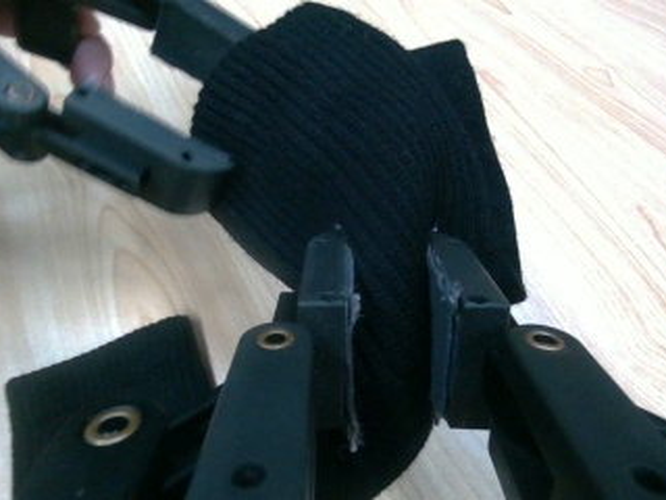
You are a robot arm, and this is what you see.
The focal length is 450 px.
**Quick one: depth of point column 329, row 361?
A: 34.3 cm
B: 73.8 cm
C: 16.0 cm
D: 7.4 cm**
D

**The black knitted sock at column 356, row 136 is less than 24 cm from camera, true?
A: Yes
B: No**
A

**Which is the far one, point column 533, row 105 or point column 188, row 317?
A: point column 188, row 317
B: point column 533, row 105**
B

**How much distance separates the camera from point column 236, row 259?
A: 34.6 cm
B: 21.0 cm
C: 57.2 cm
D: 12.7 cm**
B

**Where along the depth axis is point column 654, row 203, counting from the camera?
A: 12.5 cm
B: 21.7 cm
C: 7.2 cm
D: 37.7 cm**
B

